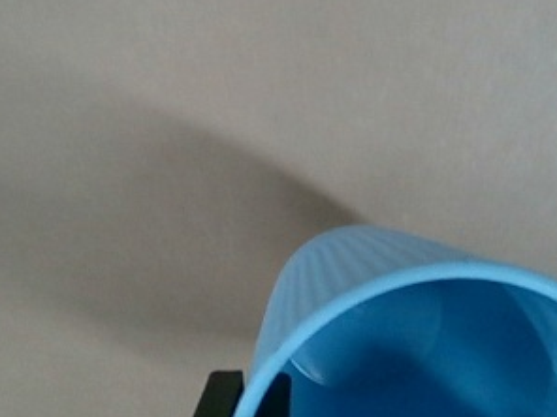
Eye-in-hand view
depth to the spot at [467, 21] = 24.0 centimeters
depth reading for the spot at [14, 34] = 23.4 centimeters
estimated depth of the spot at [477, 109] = 24.7 centimeters
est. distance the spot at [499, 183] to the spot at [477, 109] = 2.8 centimeters
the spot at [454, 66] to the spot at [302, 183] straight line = 6.5 centimeters
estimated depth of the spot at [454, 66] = 24.3 centimeters
